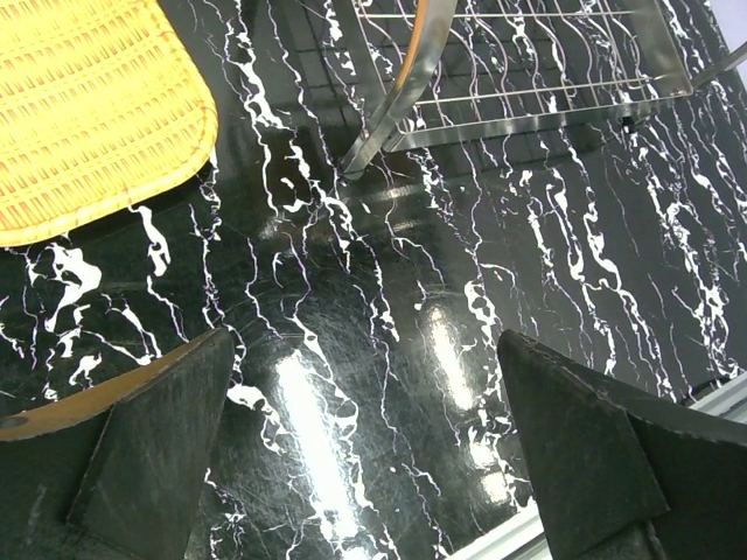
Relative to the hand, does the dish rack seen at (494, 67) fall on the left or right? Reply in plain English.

I'd say right.

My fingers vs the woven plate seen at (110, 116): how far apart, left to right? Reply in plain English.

Something like 0.188 m to the left.

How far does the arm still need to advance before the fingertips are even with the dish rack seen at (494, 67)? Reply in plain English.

Looks like 0.408 m.

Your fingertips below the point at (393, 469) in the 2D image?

No.

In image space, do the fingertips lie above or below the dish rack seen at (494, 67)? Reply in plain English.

In the frame, the fingertips are below the dish rack seen at (494, 67).

